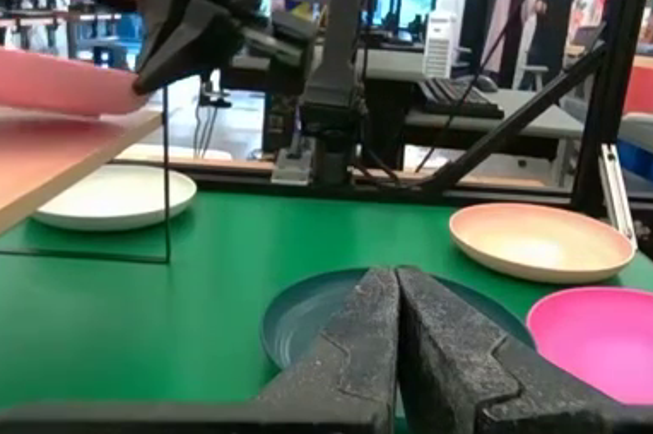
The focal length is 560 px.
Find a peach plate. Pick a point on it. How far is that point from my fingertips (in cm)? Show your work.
Where the fingertips would meet: at (395, 298), depth: about 11.0 cm
Peach plate: at (542, 245), depth: about 65.6 cm
Forward = object depth - fingertip depth = 65.6 - 11.0 = 54.6 cm
Right of the fingertips: about 22.5 cm
Down from the fingertips: about 3.3 cm
Total distance = sqrt(forward^2 + right^2 + down^2) = sqrt(54.6^2 + 22.5^2 + 3.3^2) = 59.1 cm
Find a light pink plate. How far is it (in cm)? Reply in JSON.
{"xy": [645, 344], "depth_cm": 45.4}
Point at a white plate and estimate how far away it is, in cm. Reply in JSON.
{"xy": [132, 211], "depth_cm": 65.6}
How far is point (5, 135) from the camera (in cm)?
37.5
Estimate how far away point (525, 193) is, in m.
0.83
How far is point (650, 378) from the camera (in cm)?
41.2
